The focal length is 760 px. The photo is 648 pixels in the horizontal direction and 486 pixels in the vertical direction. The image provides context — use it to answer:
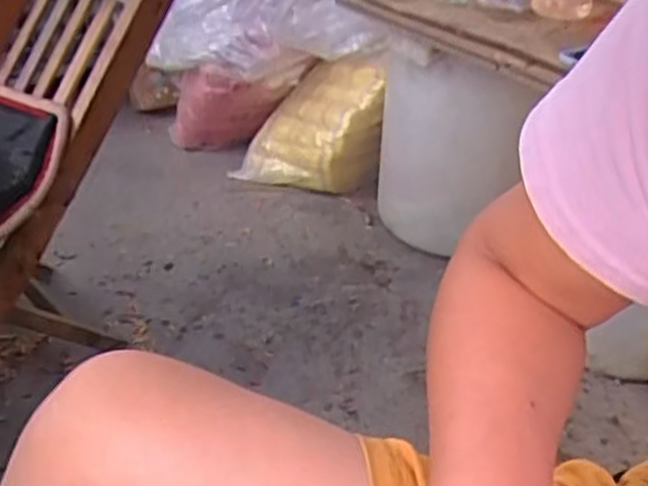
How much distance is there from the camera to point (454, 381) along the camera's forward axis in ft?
1.116

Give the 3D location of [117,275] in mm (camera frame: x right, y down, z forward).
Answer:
(-365, 57, 1343)

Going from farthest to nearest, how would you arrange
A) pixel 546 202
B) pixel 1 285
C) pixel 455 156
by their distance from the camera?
pixel 455 156, pixel 1 285, pixel 546 202

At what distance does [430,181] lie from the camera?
132.2 centimetres

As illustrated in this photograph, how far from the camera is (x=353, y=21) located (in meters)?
1.310

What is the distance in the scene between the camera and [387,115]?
1402mm

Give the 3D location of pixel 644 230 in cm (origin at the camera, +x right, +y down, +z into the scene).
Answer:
(11.4, -0.4, 27.1)

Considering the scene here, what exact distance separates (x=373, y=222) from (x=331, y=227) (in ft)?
0.277

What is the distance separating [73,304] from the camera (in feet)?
4.225

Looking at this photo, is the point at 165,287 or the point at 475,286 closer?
the point at 475,286

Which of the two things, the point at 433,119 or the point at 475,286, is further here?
the point at 433,119

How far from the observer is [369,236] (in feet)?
4.814

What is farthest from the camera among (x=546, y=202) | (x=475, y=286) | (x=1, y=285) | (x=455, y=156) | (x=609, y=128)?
(x=455, y=156)

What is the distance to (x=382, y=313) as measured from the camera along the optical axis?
51.88 inches

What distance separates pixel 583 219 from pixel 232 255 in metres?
1.147

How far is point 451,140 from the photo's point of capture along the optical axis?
4.177 ft

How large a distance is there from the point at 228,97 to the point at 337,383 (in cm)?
63.1

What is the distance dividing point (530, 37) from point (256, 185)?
66.2cm

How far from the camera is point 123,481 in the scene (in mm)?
423

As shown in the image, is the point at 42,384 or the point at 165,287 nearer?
the point at 42,384

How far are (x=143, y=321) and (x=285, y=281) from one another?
25.9 cm

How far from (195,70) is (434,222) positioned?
537mm

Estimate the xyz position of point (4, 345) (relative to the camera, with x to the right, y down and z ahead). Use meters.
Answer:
(-0.501, 0.160, 1.188)
